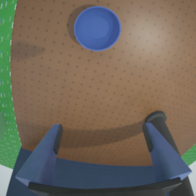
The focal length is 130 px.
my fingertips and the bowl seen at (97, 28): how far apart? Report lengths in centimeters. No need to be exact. around 26 centimetres
